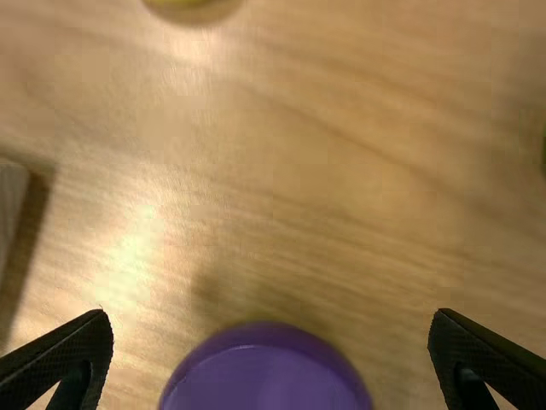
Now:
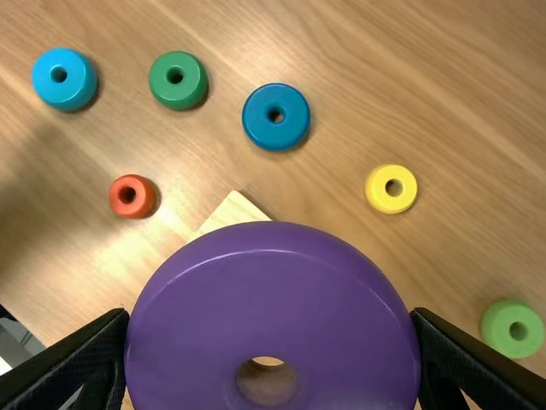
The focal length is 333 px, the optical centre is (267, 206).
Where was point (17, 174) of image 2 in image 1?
out of view
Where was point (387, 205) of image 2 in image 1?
out of view
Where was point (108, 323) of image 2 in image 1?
on the gripper
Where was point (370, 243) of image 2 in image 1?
[195, 95]
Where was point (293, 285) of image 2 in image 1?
moved
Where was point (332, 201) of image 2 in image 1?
[72, 41]
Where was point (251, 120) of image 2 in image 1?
out of view
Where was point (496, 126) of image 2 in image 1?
out of view
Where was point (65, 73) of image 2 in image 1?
out of view
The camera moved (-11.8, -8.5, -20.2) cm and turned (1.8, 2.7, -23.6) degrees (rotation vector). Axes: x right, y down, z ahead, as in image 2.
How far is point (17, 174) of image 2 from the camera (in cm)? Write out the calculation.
Same point in image 1: out of view, so can't triangulate
Depth: about 34.7 cm
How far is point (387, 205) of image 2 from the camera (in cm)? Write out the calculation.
Same point in image 1: out of view, so can't triangulate
Depth: about 31.2 cm
